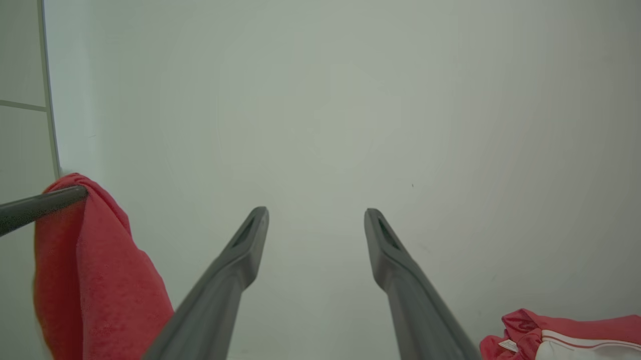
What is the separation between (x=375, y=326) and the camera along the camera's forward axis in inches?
26.58

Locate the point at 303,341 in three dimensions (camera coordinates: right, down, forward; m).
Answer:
(-0.050, 0.428, 0.730)

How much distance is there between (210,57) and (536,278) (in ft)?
3.340

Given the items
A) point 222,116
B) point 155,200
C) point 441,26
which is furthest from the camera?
point 155,200

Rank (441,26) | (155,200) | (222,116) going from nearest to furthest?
(441,26) < (222,116) < (155,200)

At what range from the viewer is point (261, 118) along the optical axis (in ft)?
2.191

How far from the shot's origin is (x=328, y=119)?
2.068ft

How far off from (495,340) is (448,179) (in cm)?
34.6

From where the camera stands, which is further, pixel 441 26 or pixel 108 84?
pixel 108 84

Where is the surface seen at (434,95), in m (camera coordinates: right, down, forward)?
(0.268, -0.245, 0.568)

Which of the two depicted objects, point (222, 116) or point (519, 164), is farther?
point (222, 116)

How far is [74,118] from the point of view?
785 millimetres

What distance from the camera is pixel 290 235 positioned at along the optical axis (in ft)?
2.278

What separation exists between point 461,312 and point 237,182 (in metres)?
0.700

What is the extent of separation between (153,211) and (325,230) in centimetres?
56.9

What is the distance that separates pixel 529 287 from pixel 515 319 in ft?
0.940

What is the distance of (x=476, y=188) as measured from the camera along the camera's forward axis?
0.575 meters

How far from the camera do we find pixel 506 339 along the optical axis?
1.212 ft

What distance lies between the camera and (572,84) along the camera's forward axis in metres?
0.500

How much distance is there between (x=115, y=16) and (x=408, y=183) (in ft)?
3.251

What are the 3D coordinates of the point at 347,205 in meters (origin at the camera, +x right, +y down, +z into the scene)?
(0.071, 0.015, 0.649)

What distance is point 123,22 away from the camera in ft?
2.298
